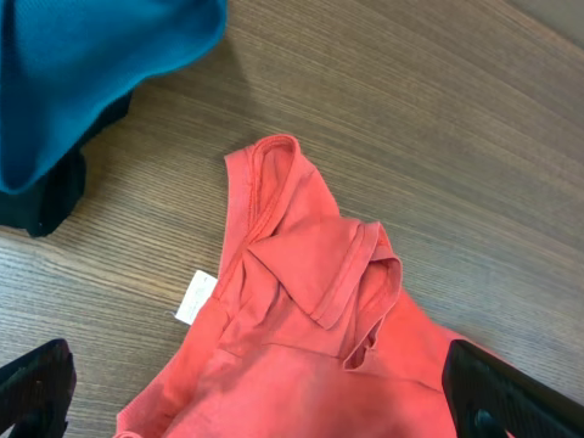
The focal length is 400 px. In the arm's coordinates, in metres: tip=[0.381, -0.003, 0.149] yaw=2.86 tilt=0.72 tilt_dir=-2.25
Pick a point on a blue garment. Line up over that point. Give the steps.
Blue garment: at (0, 72)
Going straight down, the gripper lands at: (177, 321)
Offset right in the picture ~ -0.082 m
Offset up in the picture ~ 0.096 m
Picture right, in the arm's axes = (cos(yaw), sin(yaw)) = (cos(2.86), sin(2.86)) = (-0.961, 0.278)
Picture up, in the arm's axes = (-sin(yaw), cos(yaw)) = (-0.278, -0.961)
Move = offset right * picture right + offset up * picture up = -0.082 * (-0.961, 0.278) + 0.096 * (-0.278, -0.961) = (0.052, -0.115) m
Goal = tip + move = (0.381, -0.003) + (0.052, -0.115) = (0.433, -0.118) m
Length of the move = sqrt(0.052**2 + (-0.115)**2) = 0.126 m
Lined up before moving (within 0.02 m)? 0.126 >= 0.02, so no
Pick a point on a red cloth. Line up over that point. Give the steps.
Red cloth: at (308, 359)
Going straight down, the gripper lands at: (177, 321)
Offset right in the picture ~ 0.076 m
Offset up in the picture ~ -0.021 m
Picture right, in the arm's axes = (cos(yaw), sin(yaw)) = (cos(2.86), sin(2.86)) = (-0.961, 0.278)
Picture up, in the arm's axes = (-sin(yaw), cos(yaw)) = (-0.278, -0.961)
Move = offset right * picture right + offset up * picture up = 0.076 * (-0.961, 0.278) + (-0.021) * (-0.278, -0.961) = (-0.067, 0.041) m
Goal = tip + move = (0.381, -0.003) + (-0.067, 0.041) = (0.314, 0.038) m
Length of the move = sqrt((-0.067)**2 + 0.041**2) = 0.079 m
Lined up before moving (within 0.02 m)? 0.079 >= 0.02, so no
